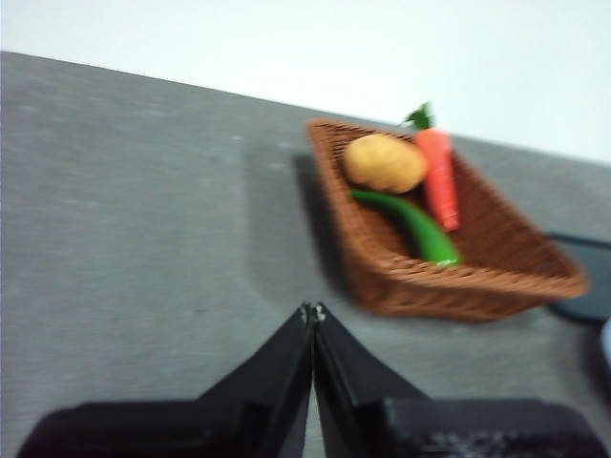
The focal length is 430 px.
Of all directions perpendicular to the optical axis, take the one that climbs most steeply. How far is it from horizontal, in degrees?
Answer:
59°
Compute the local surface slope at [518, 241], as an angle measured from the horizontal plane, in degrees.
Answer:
63°
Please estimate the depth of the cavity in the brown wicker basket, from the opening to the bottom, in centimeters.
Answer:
5 cm
